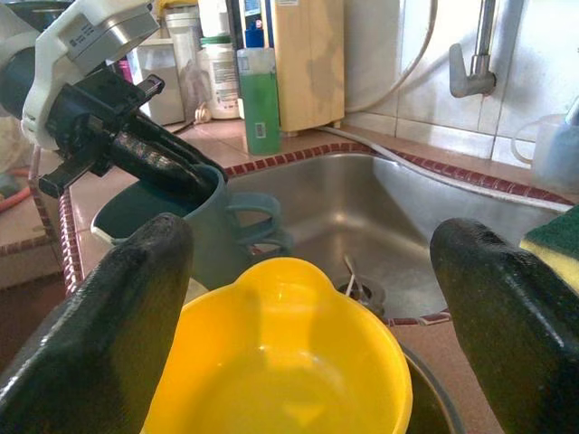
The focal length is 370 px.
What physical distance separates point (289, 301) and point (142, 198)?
127 millimetres

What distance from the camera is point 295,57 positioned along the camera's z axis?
635 millimetres

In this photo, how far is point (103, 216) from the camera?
8.71 inches

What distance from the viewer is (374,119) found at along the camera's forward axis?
0.716 m

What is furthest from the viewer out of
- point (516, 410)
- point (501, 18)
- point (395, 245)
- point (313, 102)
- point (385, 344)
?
point (313, 102)

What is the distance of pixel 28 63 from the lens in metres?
0.215

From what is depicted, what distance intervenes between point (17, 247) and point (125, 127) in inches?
21.25

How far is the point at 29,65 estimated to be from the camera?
0.215m

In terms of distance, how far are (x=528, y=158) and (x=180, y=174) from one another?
0.470 meters

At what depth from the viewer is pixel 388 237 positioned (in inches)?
24.82

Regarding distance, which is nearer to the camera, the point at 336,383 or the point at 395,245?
the point at 336,383

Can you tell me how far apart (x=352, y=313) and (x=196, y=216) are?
101mm

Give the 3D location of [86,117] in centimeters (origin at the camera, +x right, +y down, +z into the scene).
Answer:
(-12.2, -5.6, 21.6)

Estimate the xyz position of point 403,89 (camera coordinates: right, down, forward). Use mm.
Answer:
(198, -217, 639)

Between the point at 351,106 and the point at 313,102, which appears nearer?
the point at 313,102

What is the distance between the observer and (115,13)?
0.192 m

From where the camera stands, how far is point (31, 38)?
0.223 metres

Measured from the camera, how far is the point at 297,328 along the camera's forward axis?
0.192 meters

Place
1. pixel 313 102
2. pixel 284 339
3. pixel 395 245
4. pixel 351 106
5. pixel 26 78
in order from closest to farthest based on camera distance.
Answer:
1. pixel 284 339
2. pixel 26 78
3. pixel 395 245
4. pixel 313 102
5. pixel 351 106

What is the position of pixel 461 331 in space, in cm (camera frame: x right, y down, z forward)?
(4.0, 2.8, 8.5)

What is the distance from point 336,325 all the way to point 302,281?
0.030 metres

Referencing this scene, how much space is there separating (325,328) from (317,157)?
0.481m

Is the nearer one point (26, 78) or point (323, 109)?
point (26, 78)
